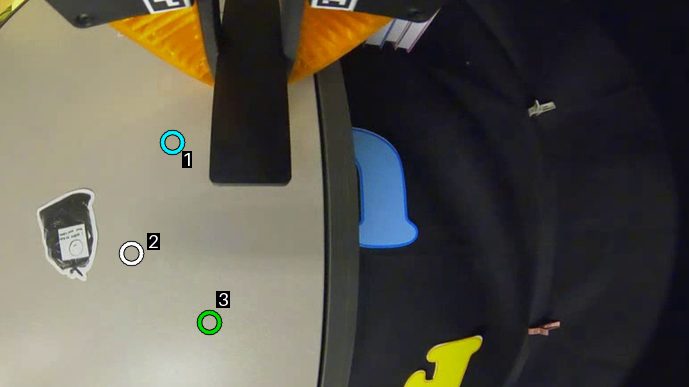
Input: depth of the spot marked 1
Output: 12.2 cm
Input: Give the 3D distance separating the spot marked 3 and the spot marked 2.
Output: 5.3 cm
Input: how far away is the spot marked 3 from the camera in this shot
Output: 11.2 cm
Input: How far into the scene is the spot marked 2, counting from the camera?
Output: 10.6 cm
